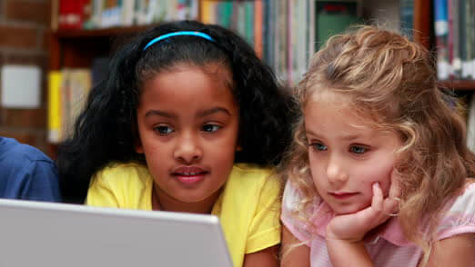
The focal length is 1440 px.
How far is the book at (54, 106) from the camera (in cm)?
322.6
